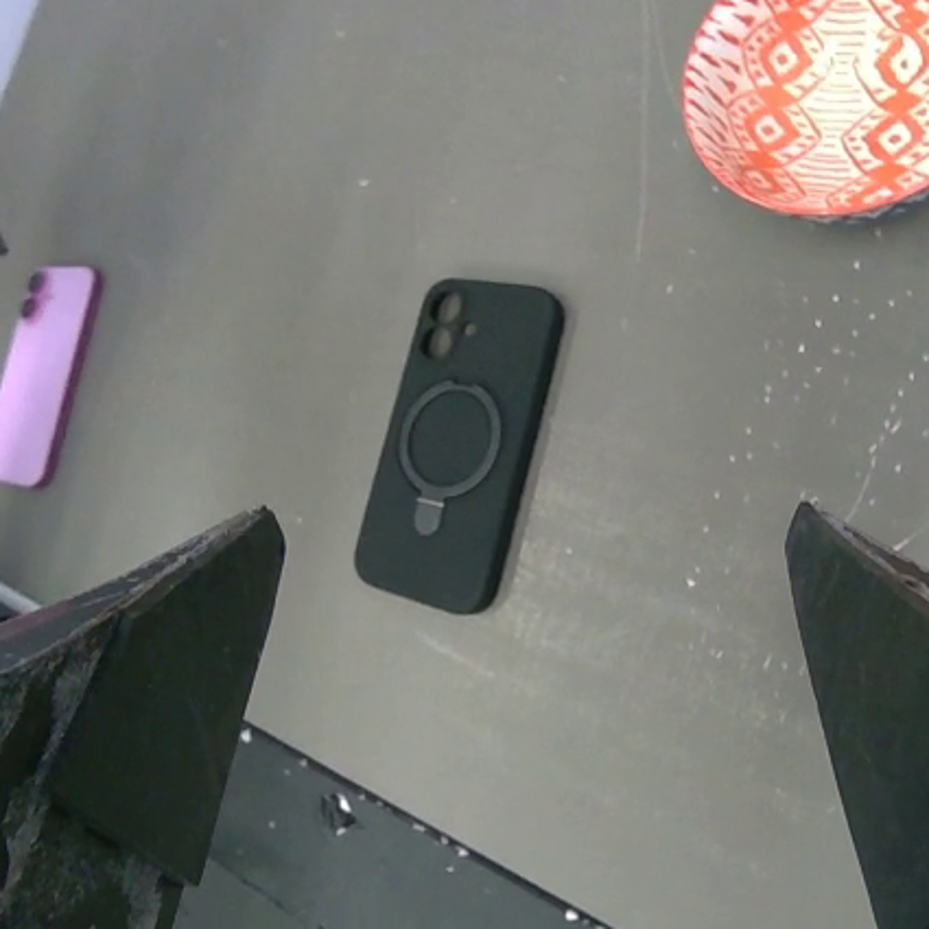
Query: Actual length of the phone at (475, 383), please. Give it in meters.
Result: about 0.148 m
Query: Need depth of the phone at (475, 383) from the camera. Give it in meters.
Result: about 0.392 m
